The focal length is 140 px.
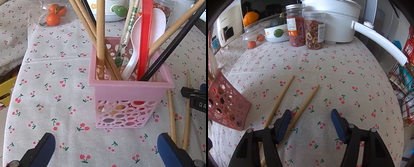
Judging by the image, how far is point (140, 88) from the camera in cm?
11.7

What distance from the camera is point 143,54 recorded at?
147 millimetres

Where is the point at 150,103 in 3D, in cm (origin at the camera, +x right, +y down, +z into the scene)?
(4.9, 2.0, 14.2)

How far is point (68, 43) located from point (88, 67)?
9.3 centimetres

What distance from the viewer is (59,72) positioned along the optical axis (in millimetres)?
251

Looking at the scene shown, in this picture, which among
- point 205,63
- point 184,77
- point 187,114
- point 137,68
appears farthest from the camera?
point 205,63

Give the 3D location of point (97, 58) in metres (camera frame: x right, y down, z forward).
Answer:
(-0.005, -0.024, 0.137)

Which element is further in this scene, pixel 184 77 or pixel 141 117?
pixel 184 77

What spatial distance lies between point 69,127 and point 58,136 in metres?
0.020

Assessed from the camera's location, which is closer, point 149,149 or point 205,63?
point 149,149

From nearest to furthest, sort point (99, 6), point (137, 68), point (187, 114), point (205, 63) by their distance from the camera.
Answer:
1. point (99, 6)
2. point (137, 68)
3. point (187, 114)
4. point (205, 63)

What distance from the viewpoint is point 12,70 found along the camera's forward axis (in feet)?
1.688

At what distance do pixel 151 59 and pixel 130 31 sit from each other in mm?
39

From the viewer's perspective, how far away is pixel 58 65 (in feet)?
0.863

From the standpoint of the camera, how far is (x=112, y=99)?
135 mm

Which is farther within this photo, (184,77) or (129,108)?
(184,77)

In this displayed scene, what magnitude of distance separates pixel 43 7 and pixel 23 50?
237 millimetres

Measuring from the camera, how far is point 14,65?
48.9 centimetres

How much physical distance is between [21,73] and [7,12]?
330mm

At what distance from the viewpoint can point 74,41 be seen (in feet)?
1.023

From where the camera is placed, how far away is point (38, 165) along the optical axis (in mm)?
72

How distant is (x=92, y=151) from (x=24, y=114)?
12.1cm

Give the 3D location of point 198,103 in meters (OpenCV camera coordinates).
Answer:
(0.128, 0.024, 0.155)
